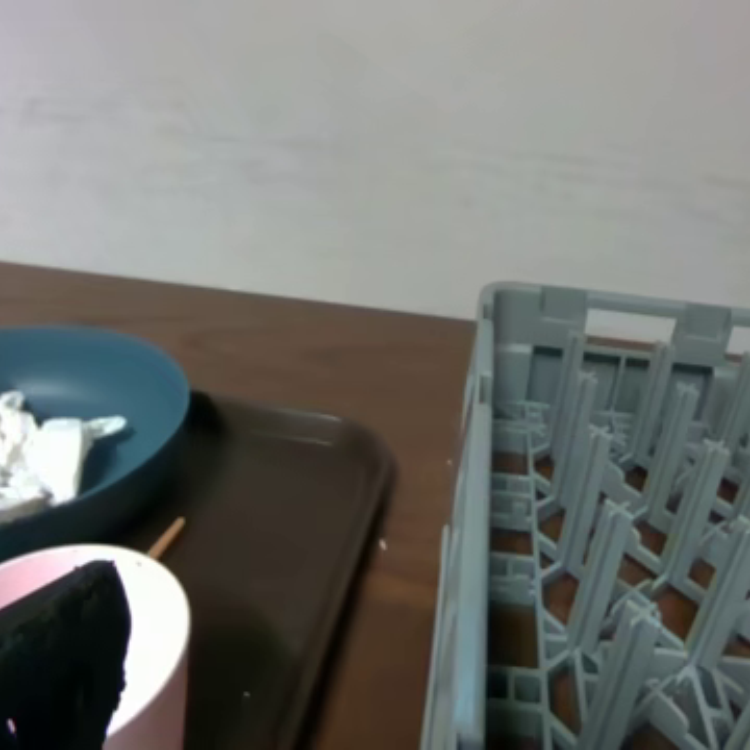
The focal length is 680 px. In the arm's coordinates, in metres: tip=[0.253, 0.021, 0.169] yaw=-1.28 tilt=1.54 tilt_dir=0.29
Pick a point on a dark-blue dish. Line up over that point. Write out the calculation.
Dark-blue dish: pixel (90, 373)
Going straight down, the gripper lands: below the picture
Offset right in the picture ≈ -0.215 m
Offset up in the picture ≈ 0.307 m
Picture right, in the arm's axes = (cos(yaw), sin(yaw)) = (cos(-1.28), sin(-1.28)) = (0.287, -0.958)
Picture up, in the arm's axes = (-sin(yaw), cos(yaw)) = (0.958, 0.287)
Move = offset right × picture right + offset up × picture up = -0.215 × (0.287, -0.958) + 0.307 × (0.958, 0.287) = (0.232, 0.294) m
New position = tip + move = (0.253, 0.021) + (0.232, 0.294) = (0.485, 0.315) m
Distance to move = √(0.232² + 0.294²) = 0.375 m
Lined up before the move (within 0.02 m)? 0.375 ≥ 0.02, so no
